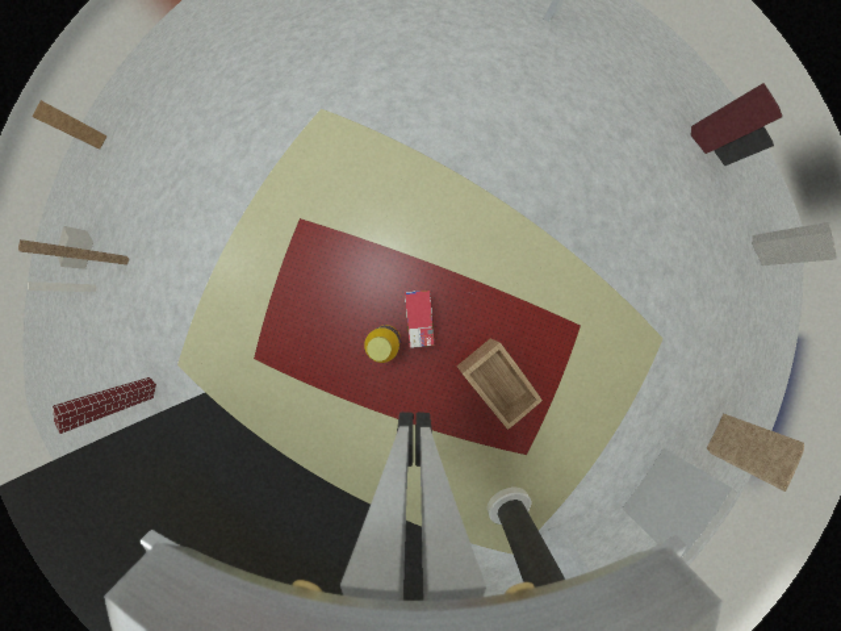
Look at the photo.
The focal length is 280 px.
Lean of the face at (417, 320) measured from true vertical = 90°
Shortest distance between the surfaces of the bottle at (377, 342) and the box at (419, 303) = 0.014 metres
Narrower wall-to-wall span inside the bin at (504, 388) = 0.057 metres
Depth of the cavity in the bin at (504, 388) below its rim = 0.047 metres
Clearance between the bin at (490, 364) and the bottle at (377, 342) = 0.099 metres
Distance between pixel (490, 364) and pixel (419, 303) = 0.162 metres
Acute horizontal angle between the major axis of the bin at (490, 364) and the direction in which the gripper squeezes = 50°
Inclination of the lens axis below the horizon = 87°
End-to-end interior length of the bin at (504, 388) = 0.108 metres
